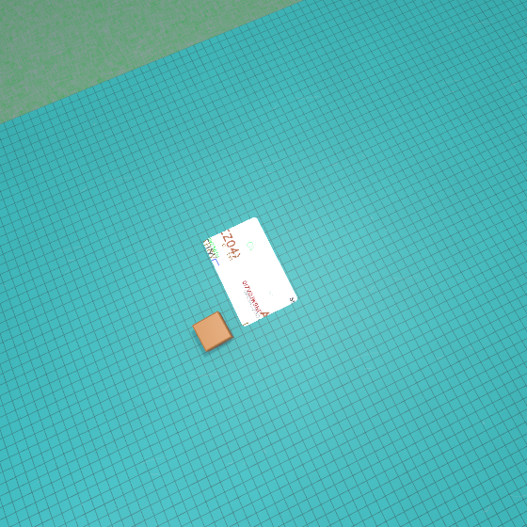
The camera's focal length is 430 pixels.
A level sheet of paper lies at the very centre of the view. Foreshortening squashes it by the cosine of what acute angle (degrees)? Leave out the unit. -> 12
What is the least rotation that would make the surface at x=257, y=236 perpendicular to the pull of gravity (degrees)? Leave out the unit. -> 0
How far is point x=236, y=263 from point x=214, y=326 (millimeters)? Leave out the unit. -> 64
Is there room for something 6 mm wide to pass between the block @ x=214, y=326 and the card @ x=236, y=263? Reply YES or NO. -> YES
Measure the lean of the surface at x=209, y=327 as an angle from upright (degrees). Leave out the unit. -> 90
